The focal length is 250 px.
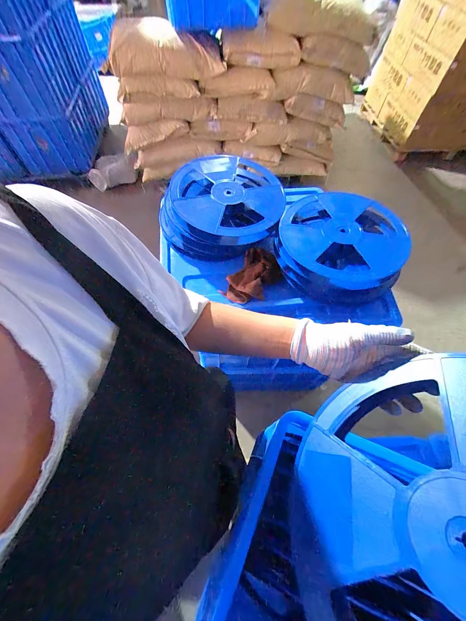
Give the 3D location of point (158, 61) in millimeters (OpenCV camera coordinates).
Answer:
(-424, -1410, 1437)

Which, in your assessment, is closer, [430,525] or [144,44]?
[430,525]

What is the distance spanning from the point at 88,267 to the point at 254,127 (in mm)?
1985

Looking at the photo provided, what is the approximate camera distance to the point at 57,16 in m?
1.56

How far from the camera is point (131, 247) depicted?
0.872 ft

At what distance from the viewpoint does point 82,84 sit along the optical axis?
73.04 inches

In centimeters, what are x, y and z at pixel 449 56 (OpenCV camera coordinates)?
(146.6, -172.0, 171.9)

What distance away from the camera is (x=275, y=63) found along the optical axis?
5.057 ft

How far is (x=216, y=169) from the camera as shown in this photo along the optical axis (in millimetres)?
776

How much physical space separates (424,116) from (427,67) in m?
0.31

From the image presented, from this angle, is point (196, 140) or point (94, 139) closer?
point (196, 140)

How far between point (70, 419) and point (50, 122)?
2.36m

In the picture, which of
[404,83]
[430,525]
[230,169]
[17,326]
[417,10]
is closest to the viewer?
[17,326]

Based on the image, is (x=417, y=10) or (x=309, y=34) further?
(x=417, y=10)

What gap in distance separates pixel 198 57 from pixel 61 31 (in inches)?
38.38

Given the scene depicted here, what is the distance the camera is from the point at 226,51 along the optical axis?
1518 mm

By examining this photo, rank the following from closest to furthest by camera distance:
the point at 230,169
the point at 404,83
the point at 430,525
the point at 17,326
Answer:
the point at 17,326 < the point at 430,525 < the point at 230,169 < the point at 404,83

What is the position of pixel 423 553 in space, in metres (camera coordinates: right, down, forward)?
(0.163, 0.208, 0.218)

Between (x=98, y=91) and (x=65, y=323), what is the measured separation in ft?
8.73

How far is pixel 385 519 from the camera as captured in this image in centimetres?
24.7

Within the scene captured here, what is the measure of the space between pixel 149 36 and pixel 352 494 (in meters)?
2.25

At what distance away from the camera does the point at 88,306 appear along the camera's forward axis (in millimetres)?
202

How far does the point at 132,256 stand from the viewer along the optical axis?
0.26 meters
